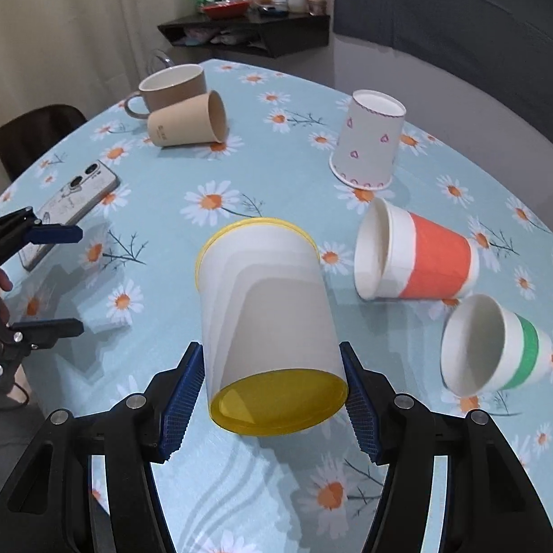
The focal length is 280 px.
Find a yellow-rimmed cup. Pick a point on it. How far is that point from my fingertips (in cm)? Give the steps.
Where the fingertips would meet: at (267, 355), depth ≈ 12.9 cm
Yellow-rimmed cup: at (272, 357), depth ≈ 8.6 cm
Forward = object depth − fingertip depth = 8.6 − 12.9 = -4.3 cm
Right of the fingertips ≈ 0.1 cm
Down from the fingertips ≈ -1.1 cm
Straight-line distance = √(forward² + right² + down²) = √((-4.3)² + 0.1² + (-1.1)²) = 4.4 cm
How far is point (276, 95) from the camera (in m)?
0.376
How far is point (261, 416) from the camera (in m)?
0.099
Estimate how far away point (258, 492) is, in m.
0.149
